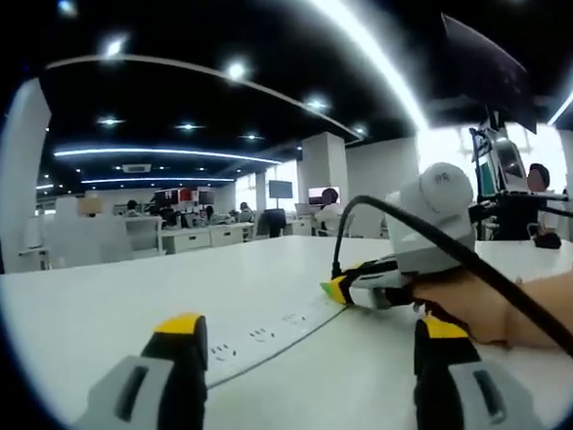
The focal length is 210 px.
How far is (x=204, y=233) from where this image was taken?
211.0 cm

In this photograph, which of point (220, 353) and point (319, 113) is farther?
point (319, 113)

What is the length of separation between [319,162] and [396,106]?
7.137 ft

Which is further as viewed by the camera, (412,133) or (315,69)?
(412,133)

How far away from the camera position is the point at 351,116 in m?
4.013

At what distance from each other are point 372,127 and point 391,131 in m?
0.583

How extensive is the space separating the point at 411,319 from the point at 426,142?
17.517 feet

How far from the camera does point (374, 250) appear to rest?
21.74 inches

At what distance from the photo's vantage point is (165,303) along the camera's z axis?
0.840ft

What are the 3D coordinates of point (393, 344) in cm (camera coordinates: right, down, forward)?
(9.3, 11.7, 14.0)

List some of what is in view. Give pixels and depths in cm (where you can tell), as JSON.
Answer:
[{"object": "cable", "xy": [407, 217]}, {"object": "white desk", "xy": [125, 293]}, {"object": "strip", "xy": [262, 337], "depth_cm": 18.0}]

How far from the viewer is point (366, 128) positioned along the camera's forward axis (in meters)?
4.476

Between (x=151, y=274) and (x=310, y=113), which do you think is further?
(x=310, y=113)

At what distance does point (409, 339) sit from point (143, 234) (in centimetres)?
206.0

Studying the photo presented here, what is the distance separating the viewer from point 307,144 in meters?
4.832

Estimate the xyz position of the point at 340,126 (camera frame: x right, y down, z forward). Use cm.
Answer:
(116.4, -197.2, 417.3)

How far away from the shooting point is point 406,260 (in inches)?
5.57

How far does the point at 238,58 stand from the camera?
86.08 inches
